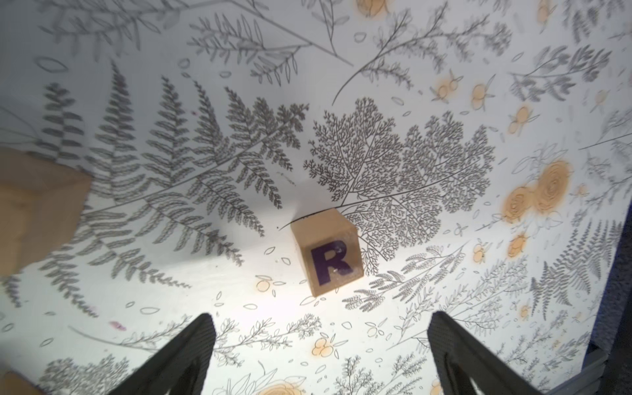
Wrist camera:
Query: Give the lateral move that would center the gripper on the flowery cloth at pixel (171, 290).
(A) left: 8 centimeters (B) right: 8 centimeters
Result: A
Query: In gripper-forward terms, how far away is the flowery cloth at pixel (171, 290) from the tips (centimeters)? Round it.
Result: 2 centimeters
